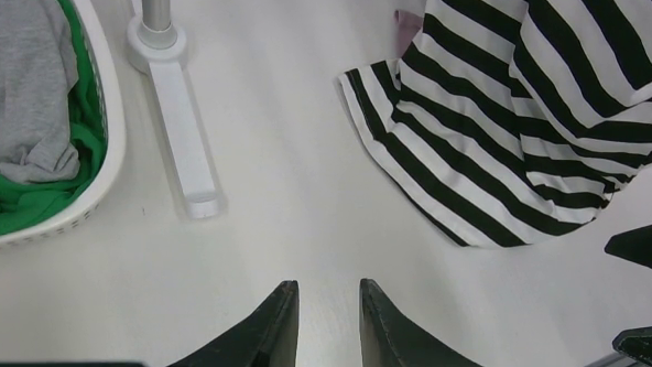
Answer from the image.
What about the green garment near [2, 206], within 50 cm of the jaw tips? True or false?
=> True.
